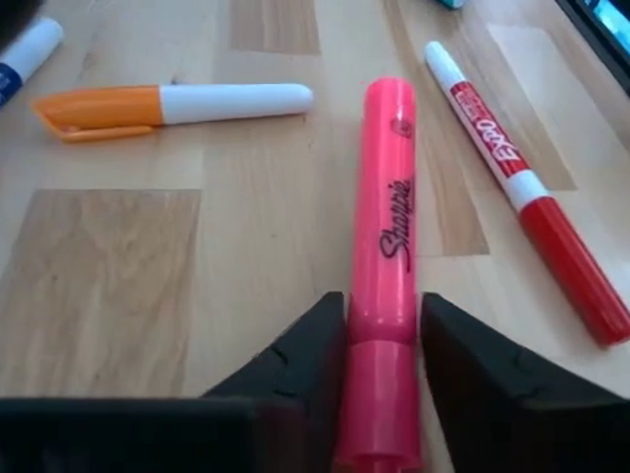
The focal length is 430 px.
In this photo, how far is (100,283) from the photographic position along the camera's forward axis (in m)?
0.113

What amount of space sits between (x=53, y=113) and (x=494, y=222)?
142mm

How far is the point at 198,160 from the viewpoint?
0.456ft

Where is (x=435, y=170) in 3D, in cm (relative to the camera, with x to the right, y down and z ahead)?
(4.2, -2.3, 14.6)

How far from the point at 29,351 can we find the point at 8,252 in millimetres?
30

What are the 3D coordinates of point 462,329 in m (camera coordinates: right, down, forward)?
(0.029, 0.018, 0.081)

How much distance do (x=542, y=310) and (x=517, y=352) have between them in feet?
0.189

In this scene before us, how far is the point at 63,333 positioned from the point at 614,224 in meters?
0.170

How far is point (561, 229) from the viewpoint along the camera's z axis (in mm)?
123

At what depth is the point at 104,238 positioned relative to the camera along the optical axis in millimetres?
120

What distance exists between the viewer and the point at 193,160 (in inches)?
5.47

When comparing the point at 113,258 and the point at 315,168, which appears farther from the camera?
the point at 315,168

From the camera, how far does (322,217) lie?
0.131 meters

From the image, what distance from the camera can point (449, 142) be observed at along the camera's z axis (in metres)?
0.155

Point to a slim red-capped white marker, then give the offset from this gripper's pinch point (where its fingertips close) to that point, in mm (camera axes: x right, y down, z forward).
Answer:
(520, 184), offset (49, -37, 25)

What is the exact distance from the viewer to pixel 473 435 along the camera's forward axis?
0.235ft

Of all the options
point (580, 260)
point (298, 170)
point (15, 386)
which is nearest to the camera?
point (15, 386)

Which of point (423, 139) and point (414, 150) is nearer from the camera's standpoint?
point (414, 150)

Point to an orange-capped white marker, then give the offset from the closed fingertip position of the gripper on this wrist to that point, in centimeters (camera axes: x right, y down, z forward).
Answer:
(172, 107), offset (-6.4, -6.2, 3.2)

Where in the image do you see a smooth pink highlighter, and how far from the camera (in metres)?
(383, 250), 0.105 metres
